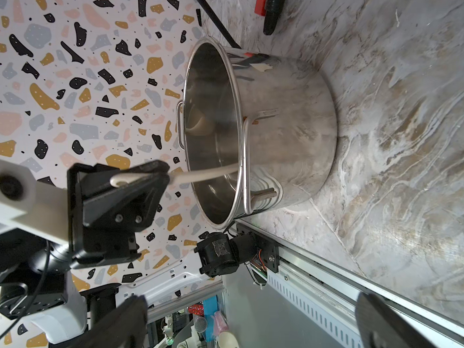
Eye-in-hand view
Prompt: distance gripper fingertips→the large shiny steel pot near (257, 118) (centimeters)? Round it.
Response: 19

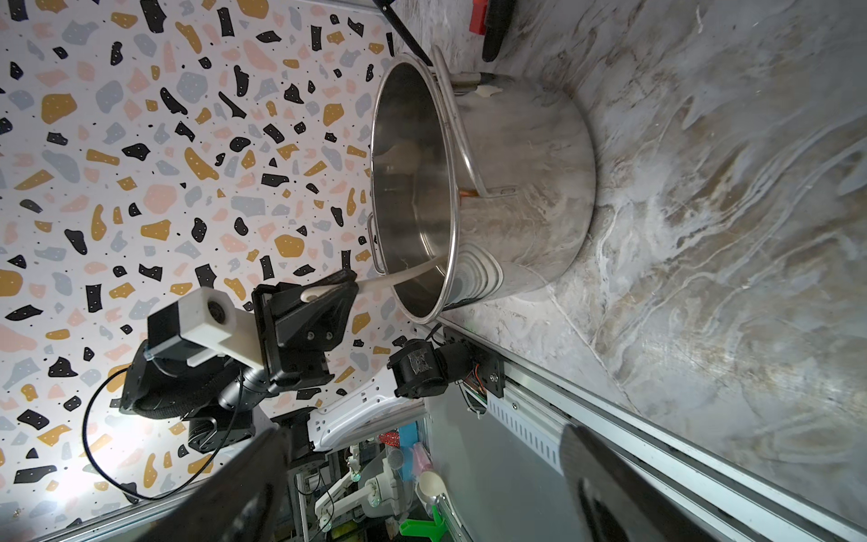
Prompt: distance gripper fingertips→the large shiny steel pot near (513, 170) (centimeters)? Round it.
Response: 22

